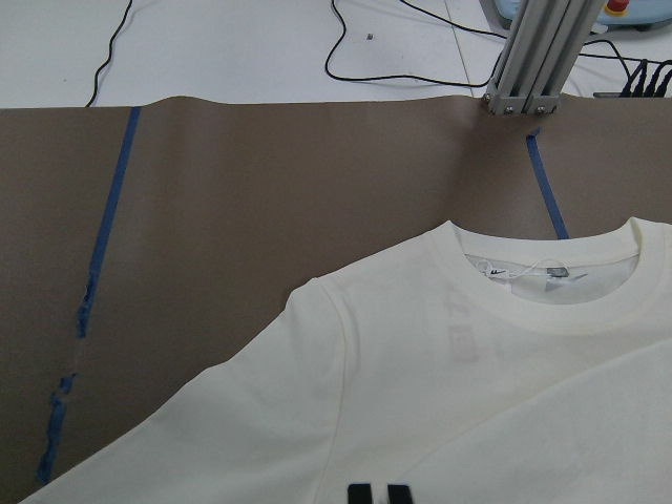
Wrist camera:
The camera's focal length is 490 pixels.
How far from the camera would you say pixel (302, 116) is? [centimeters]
50.1 centimeters.
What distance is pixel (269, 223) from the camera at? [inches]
16.8 inches.
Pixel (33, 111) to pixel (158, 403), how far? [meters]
0.350 meters.
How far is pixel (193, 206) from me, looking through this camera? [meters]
0.436 meters.
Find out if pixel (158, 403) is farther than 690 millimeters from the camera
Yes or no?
No.
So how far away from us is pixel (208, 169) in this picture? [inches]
18.1 inches.
